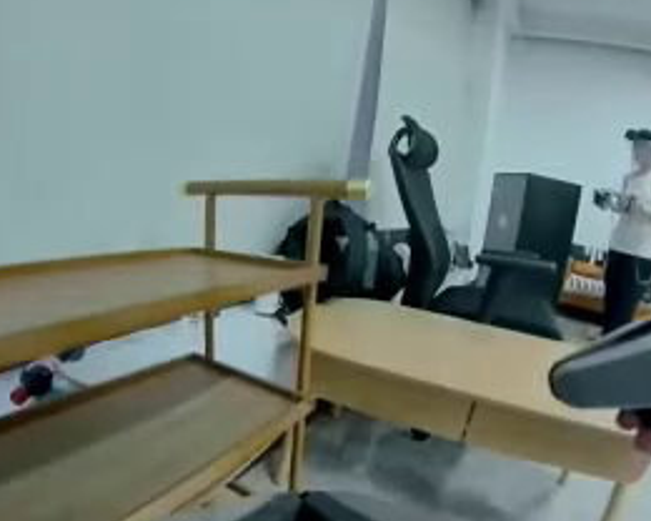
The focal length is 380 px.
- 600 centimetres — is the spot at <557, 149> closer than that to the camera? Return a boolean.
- True
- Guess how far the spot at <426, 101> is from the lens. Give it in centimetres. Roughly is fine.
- 219 centimetres
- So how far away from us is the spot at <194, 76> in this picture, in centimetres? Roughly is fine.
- 82 centimetres
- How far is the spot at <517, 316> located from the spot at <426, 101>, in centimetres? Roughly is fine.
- 153 centimetres
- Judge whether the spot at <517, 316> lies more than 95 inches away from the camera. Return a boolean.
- False
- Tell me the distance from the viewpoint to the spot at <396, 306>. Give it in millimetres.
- 1219 millimetres
